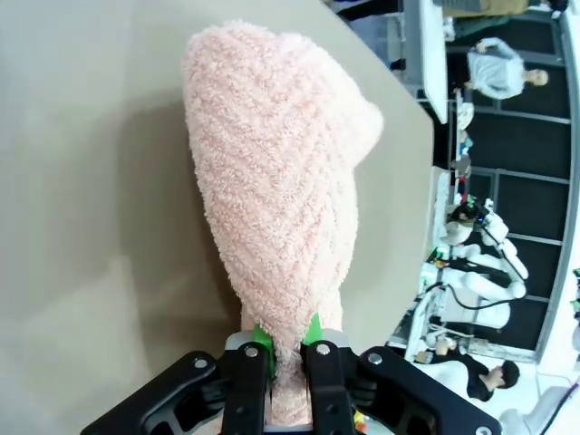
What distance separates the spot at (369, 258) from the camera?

Somewhere near 0.522 m.

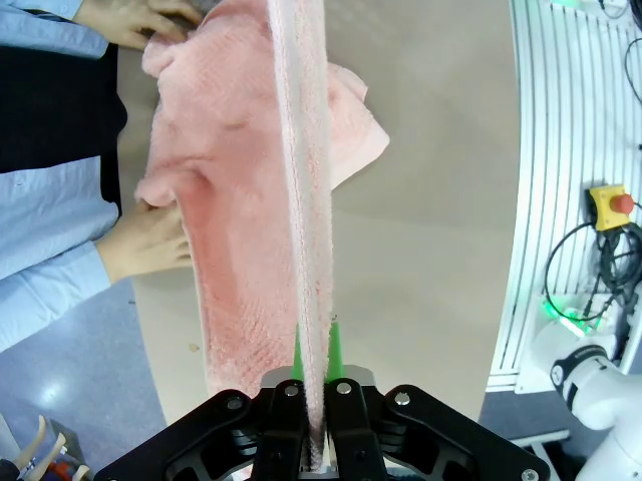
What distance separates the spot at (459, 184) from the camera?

Somewhere near 0.466 m.

